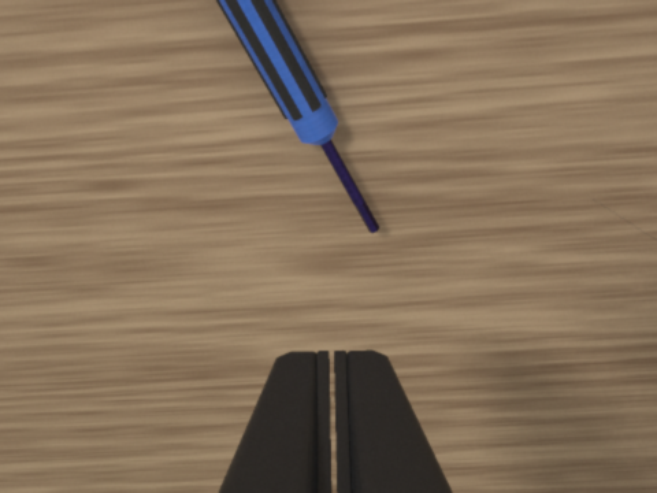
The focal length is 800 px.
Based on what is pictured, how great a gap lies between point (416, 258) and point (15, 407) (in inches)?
5.72

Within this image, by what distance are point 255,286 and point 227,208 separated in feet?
0.092

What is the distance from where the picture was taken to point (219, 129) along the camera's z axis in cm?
21.1

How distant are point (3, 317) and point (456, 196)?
0.143m

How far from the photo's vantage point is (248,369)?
259 millimetres

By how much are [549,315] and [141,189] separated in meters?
0.127

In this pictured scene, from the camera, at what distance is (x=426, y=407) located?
268mm

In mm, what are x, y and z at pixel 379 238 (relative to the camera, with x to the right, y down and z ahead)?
(15, -2, 230)

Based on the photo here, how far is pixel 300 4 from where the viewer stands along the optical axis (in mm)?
192

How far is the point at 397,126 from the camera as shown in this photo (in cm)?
21.0

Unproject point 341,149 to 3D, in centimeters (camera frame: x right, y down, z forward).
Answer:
(0.3, -2.6, 21.4)

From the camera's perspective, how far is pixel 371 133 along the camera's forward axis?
212 mm

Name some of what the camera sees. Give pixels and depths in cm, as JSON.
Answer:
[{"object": "screwdriver", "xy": [292, 82], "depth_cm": 19.2}]

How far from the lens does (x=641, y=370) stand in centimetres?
25.9

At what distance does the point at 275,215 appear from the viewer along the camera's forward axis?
0.741ft
